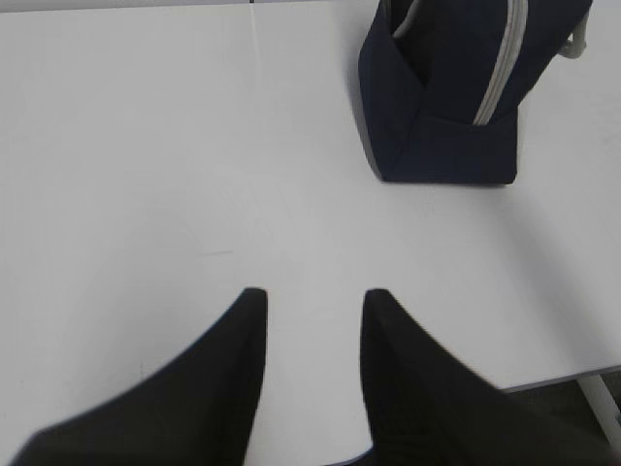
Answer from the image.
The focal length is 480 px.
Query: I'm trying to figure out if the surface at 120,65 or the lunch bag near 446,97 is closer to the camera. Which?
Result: The lunch bag near 446,97.
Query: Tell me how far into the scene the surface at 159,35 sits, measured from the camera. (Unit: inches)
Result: About 25.1 inches.
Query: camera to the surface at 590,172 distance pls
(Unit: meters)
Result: About 0.510 meters.
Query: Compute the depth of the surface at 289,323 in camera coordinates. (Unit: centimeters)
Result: About 38.8 centimeters.
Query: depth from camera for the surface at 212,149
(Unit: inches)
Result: About 20.0 inches.
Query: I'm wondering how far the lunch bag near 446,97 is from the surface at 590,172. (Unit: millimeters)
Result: About 220 millimeters.
